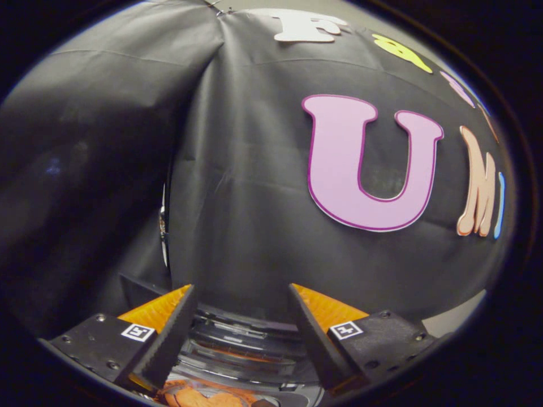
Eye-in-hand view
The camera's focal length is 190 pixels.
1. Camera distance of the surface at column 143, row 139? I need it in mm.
228 mm
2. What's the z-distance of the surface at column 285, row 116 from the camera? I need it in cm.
34.5 cm
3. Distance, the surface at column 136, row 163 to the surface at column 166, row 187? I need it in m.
0.100 m
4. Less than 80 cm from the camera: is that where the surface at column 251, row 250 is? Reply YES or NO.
YES
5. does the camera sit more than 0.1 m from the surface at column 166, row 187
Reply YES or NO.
YES
